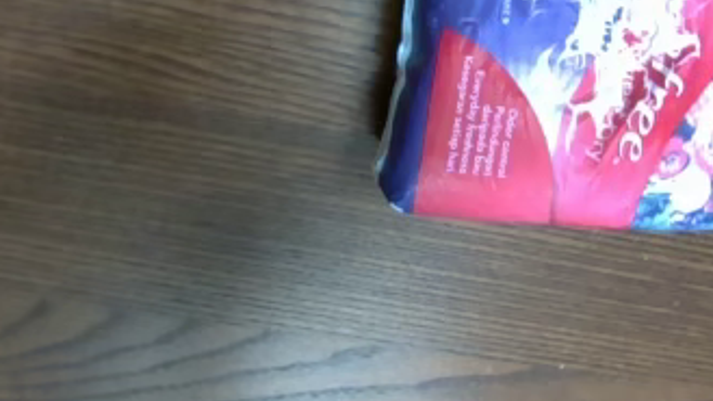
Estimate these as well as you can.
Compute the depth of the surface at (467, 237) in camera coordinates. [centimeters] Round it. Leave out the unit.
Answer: 30
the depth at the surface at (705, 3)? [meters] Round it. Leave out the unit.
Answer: 0.21
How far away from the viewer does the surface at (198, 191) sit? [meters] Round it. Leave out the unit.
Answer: 0.28
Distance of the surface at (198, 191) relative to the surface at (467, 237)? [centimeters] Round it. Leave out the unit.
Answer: 11
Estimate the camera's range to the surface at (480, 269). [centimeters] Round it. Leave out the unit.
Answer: 30
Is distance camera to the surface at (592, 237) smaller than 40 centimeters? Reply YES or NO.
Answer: YES
